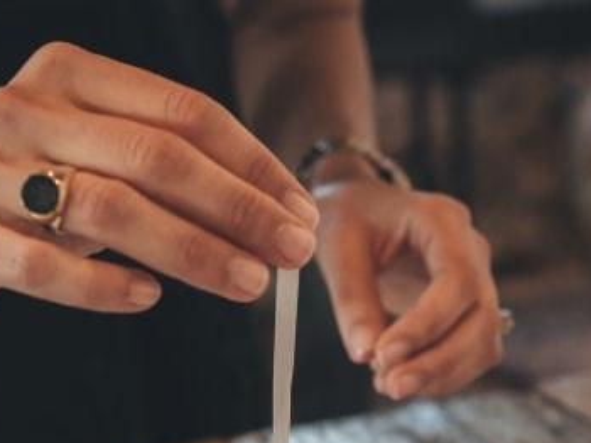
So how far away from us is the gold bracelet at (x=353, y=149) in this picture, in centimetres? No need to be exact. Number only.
100
